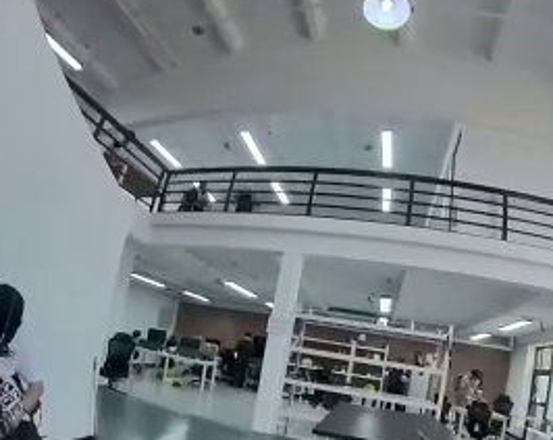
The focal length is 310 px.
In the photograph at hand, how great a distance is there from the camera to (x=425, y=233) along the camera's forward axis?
12.389 feet

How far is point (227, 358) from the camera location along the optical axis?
759.1cm

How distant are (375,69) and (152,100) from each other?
448.9 cm

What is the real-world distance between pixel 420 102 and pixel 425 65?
793 mm

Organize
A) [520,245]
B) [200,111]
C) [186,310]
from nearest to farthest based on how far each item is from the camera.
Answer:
1. [520,245]
2. [200,111]
3. [186,310]

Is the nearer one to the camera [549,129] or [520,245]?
[520,245]

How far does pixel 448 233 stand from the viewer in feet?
12.09

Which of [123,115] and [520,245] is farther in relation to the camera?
[123,115]

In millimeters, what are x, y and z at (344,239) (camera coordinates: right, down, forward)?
(872, 236, 4101)

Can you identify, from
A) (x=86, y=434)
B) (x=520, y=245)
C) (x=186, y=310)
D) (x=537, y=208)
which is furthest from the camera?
(x=186, y=310)

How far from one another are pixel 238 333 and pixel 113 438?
20.077 ft

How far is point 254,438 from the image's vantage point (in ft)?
10.60

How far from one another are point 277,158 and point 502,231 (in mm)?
5941

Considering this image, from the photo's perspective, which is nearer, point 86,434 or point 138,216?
point 86,434

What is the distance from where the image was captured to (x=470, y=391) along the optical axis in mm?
5015

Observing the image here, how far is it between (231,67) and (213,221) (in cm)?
350.9

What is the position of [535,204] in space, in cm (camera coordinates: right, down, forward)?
(415.0, -56.8, 429.5)

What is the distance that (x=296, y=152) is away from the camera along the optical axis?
8296 millimetres

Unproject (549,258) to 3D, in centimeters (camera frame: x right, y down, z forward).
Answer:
(348.5, 23.3, 318.6)

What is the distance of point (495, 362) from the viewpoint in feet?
21.09

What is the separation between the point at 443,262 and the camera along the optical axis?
3616mm

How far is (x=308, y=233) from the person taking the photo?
14.043 feet

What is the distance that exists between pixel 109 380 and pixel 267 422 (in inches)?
147.37
